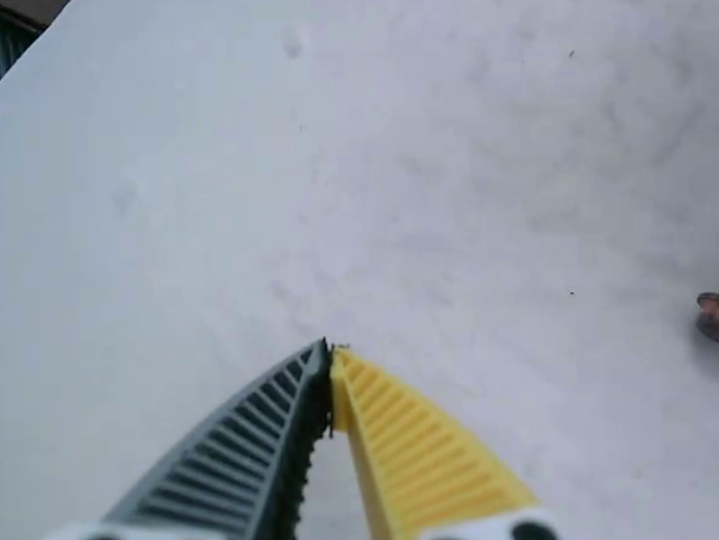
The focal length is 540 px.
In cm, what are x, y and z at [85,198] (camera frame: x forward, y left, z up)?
(36.5, 18.4, 4.8)

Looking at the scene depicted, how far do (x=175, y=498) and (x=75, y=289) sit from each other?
0.967ft

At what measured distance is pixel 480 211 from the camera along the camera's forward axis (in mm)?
211

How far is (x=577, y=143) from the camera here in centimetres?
19.9

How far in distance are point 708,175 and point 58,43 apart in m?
0.497

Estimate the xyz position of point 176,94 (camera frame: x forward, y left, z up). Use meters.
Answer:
(0.346, 0.116, 0.111)

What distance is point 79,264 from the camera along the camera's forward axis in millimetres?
345

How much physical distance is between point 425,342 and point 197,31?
0.890ft

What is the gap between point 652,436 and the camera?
16.1 cm

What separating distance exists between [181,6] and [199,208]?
6.68 inches

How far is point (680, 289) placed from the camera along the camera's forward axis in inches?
6.63

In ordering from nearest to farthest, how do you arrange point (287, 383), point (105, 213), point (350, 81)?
point (287, 383) → point (350, 81) → point (105, 213)

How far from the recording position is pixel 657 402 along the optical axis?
6.40 inches

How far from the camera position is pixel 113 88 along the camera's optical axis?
39.0cm

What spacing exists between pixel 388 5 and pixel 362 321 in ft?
0.533

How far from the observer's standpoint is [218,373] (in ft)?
0.839

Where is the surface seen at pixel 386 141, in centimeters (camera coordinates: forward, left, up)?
(24.6, -1.2, 5.9)

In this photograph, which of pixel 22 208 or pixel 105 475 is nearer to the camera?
pixel 105 475

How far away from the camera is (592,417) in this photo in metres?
0.170

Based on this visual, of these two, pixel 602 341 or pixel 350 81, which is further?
pixel 350 81

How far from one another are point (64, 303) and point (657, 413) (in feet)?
1.073

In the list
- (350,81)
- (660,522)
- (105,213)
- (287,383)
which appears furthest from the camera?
(105,213)

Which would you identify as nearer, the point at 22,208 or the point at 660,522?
the point at 660,522
